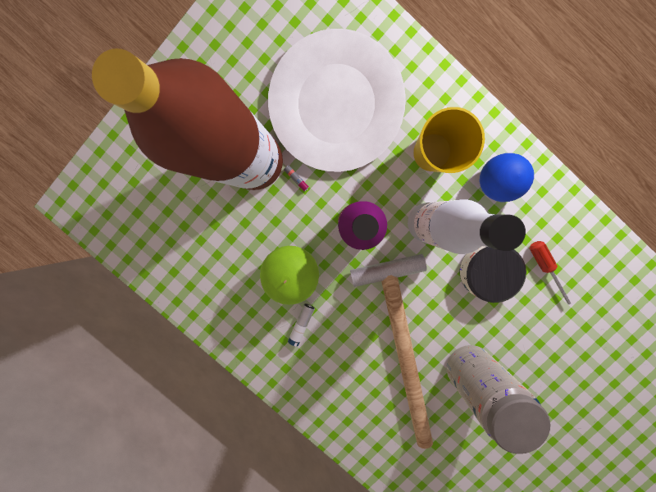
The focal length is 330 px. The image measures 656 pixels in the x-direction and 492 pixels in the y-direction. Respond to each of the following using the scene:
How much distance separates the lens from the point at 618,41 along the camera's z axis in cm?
114.9

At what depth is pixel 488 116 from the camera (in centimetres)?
48.0

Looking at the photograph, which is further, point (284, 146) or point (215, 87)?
point (284, 146)

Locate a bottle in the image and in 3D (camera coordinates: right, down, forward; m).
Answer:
(464,227), at (0.132, -0.018, 0.317)

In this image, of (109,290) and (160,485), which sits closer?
(160,485)

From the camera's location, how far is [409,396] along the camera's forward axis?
1.661 ft

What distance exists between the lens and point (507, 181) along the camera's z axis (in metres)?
0.428

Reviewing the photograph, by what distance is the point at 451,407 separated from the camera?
53.0cm

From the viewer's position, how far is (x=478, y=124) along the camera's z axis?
403 mm

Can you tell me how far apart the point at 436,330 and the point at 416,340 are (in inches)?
1.42

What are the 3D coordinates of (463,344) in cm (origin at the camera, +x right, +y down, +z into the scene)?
(21.4, 15.6, 51.8)

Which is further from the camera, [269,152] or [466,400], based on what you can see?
[466,400]

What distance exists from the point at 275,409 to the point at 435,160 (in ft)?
1.527

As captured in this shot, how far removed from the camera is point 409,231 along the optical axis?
501 millimetres

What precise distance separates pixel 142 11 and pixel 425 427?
152.7 cm

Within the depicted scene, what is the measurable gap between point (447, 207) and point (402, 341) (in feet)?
0.757

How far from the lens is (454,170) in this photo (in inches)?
16.28

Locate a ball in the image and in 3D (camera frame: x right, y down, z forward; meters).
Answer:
(507,177), at (0.232, -0.089, 0.427)

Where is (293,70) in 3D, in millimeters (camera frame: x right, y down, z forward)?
(-50, -250, 468)

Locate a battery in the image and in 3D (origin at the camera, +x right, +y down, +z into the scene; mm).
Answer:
(301,325), at (-41, 120, 501)
